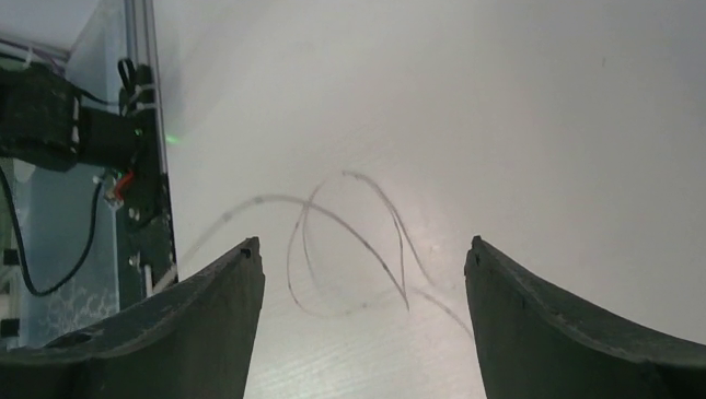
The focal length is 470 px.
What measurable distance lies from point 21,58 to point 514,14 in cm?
82.7

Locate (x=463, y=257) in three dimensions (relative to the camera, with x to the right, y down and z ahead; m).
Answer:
(0.062, 0.032, 0.262)

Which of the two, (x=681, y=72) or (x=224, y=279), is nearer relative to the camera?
(x=224, y=279)

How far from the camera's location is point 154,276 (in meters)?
0.499

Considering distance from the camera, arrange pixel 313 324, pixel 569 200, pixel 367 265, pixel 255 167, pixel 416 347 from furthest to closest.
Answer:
1. pixel 255 167
2. pixel 313 324
3. pixel 367 265
4. pixel 416 347
5. pixel 569 200

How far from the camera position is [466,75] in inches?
10.83

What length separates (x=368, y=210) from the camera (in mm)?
313

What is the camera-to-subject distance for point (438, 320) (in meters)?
0.268

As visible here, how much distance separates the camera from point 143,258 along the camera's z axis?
1.703 ft

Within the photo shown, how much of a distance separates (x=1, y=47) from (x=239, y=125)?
0.586 metres

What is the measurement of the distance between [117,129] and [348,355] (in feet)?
1.222

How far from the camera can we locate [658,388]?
50 mm

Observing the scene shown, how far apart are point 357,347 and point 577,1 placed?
9.33 inches

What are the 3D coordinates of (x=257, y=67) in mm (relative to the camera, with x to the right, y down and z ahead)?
(-85, -118, 423)

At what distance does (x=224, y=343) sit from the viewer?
4.21 inches

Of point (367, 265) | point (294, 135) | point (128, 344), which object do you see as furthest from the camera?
point (294, 135)

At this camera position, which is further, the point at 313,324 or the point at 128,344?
the point at 313,324

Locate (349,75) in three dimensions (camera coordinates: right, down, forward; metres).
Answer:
(-0.002, -0.090, 0.342)

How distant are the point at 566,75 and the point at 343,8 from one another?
0.186 m

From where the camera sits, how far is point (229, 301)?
0.361 ft

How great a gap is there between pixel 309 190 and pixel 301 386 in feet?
0.461

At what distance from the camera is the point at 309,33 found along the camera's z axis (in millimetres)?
379

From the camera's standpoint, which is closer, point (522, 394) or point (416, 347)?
point (522, 394)
